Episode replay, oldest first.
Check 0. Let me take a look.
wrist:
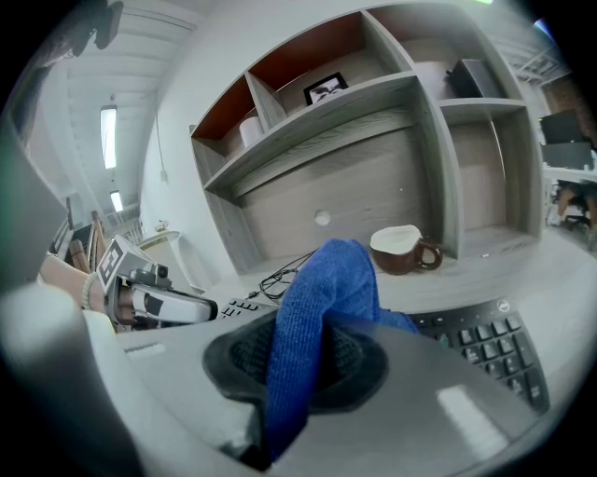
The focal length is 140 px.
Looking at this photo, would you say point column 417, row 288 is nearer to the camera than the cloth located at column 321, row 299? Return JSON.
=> {"estimate": false}
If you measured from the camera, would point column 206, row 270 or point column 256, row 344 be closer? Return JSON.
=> {"estimate": "point column 256, row 344"}
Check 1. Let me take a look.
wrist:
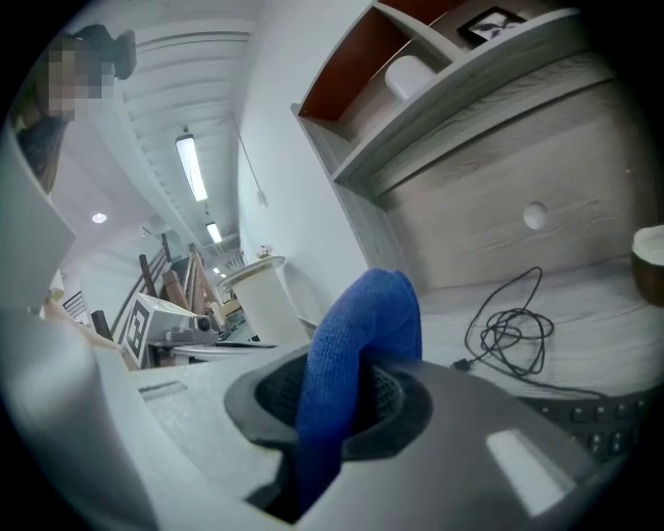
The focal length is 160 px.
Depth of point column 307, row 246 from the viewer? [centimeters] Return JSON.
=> {"estimate_cm": 94.6}
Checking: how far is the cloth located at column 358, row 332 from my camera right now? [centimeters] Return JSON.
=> {"estimate_cm": 8.0}
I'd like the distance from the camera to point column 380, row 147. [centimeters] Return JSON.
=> {"estimate_cm": 24.4}
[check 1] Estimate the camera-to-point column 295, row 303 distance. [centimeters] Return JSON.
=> {"estimate_cm": 170.3}
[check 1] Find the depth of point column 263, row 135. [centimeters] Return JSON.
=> {"estimate_cm": 84.6}
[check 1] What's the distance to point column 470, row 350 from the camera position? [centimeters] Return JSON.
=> {"estimate_cm": 15.3}
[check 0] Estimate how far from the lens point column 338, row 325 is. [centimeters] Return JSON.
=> {"estimate_cm": 7.3}
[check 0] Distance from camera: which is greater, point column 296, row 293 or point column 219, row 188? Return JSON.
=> {"estimate": "point column 219, row 188"}
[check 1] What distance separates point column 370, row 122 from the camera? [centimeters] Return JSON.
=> {"estimate_cm": 31.0}
